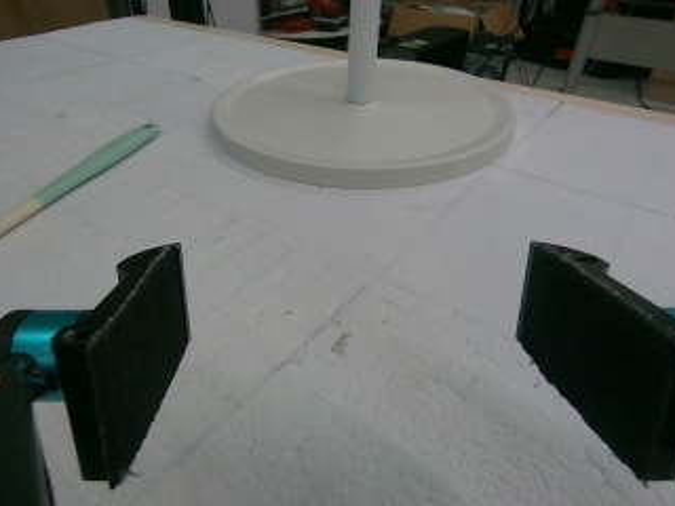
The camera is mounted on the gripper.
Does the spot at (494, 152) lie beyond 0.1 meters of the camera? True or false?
True
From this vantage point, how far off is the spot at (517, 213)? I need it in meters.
0.232 meters
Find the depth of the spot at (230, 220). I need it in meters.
0.224 meters
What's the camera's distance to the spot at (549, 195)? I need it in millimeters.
246 millimeters
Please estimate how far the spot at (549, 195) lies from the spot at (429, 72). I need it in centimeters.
17.8 centimeters
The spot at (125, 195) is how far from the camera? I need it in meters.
0.243 meters
